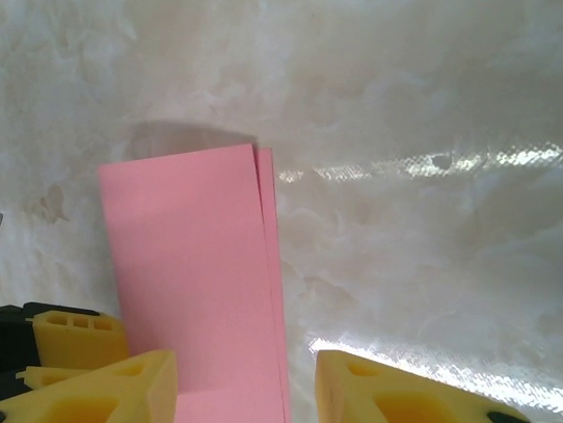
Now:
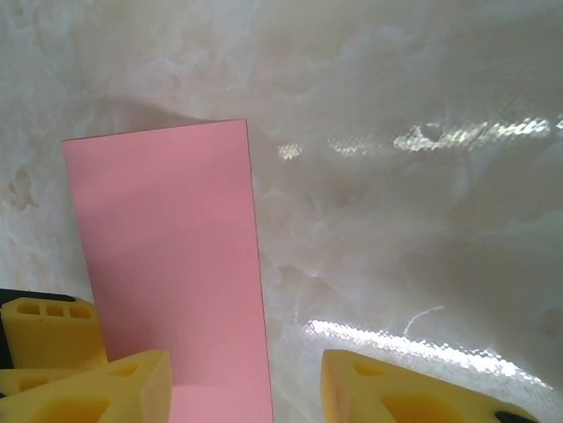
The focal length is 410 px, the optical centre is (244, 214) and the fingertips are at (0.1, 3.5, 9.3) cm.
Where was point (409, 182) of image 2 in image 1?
[423, 203]
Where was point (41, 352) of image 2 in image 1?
[66, 356]
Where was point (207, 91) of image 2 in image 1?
[242, 121]
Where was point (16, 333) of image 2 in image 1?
[44, 339]
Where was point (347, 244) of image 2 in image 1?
[367, 257]
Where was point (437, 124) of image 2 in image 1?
[447, 155]
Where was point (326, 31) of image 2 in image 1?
[352, 74]
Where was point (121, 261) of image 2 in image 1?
[146, 273]
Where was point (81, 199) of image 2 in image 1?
[113, 215]
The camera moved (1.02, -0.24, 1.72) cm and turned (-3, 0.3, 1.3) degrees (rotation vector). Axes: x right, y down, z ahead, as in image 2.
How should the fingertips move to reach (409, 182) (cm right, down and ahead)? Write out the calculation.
In image 1: (423, 203)
Lens distortion: small
With the camera's turn undone = (423, 203) rotated by (3, -0.3, -1.3) degrees = (420, 177)
Shift in x = 420 - 409 = 11 px
Pixels from centre = 420 - 244 = 176 px
Depth = (focal length * move right - pixels from centre * move ahead) / shift = (410 * 1.02 - 176 * 1.72) / 11 = (418.2 - 302.72) / 11 = 115.48 / 11 = 10.5 cm
Right of the camera = (x - centre x) * depth / focal length = (409 - 244) * 10.5 / 410 = 4.2 cm
Down from the camera = (y - centre y) * depth / focal length = (182 - 214) * 10.5 / 410 = -0.8 cm
Offset = (right, down, depth) - fingertips = (4.2, -0.8, 10.5) - (0.1, 3.5, 9.3) = (4.1, -4.3, 1.2) cm
Between the fingers? no
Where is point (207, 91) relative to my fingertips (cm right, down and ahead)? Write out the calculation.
In image 1: (242, 121)
Lens distortion: small
With the camera's turn undone = (242, 121) rotated by (3, -0.3, -1.3) degrees = (237, 98)
Shift in x = 237 - 207 = 30 px
Pixels from centre = 237 - 244 = -7 px
Depth = (focal length * move right - pixels from centre * move ahead) / shift = (410 * 1.02 - (-7) * 1.72) / 30 = (418.2 - (-12.04)) / 30 = 430.24 / 30 = 14.3 cm
Right of the camera = (x - centre x) * depth / focal length = (207 - 244) * 14.3 / 410 = -1.3 cm
Down from the camera = (y - centre y) * depth / focal length = (91 - 214) * 14.3 / 410 = -4.3 cm
Offset = (right, down, depth) - fingertips = (-1.3, -4.3, 14.3) - (0.1, 3.5, 9.3) = (-1.4, -7.8, 5.0) cm
Between the fingers? no
